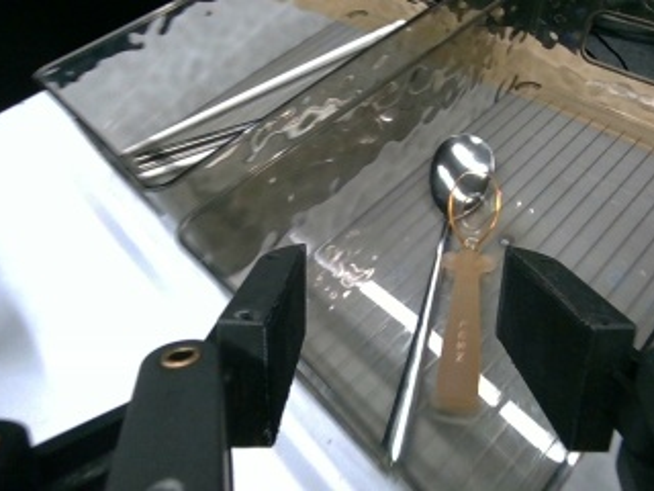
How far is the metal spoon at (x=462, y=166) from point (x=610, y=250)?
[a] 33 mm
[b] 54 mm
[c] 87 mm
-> [c] 87 mm
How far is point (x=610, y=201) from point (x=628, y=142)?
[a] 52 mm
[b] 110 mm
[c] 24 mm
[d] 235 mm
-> [a] 52 mm
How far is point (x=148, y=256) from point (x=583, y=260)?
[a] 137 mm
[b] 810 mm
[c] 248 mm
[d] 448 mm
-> [c] 248 mm
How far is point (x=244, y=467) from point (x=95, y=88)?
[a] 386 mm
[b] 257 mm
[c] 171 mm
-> [b] 257 mm
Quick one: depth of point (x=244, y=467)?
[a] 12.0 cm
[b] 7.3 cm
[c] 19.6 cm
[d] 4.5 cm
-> [c] 19.6 cm
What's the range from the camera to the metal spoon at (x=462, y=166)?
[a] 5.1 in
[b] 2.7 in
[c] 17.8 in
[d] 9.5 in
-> [d] 9.5 in
